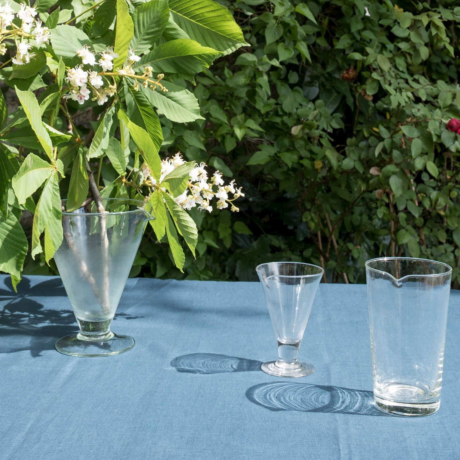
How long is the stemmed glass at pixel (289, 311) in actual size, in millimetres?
162

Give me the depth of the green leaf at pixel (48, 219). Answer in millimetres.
1002

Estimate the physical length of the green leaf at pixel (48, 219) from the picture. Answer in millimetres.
121

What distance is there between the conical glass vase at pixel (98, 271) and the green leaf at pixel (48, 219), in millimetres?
163

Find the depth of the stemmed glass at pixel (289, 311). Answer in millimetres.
1060

